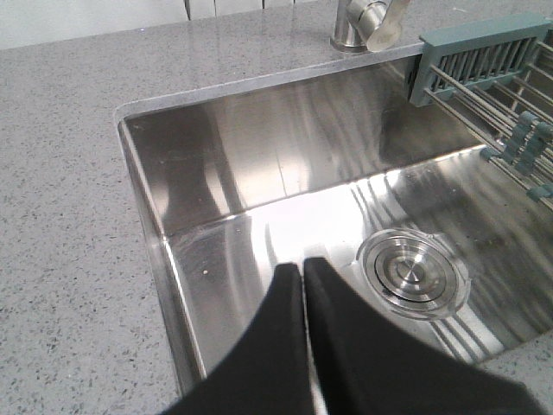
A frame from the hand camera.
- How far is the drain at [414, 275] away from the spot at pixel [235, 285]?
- 0.240 meters
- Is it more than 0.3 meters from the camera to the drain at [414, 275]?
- yes
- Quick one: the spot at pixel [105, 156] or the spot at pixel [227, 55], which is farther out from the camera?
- the spot at pixel [227, 55]
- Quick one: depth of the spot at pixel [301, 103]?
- 0.518 meters
